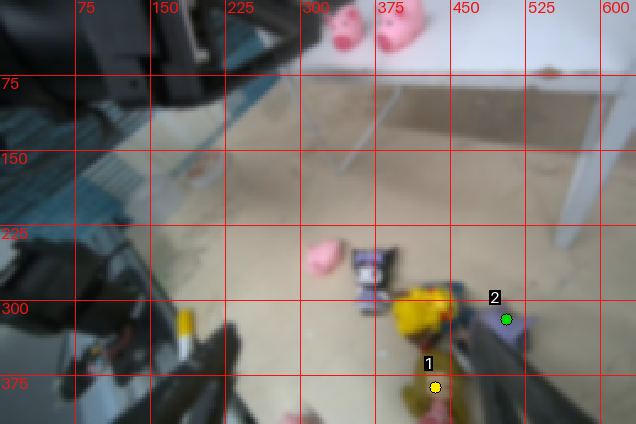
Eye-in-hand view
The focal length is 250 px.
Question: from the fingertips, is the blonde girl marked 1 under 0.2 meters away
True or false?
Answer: True

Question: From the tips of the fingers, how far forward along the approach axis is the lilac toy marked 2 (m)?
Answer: 0.068 meters

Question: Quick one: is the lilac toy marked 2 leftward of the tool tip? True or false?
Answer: False

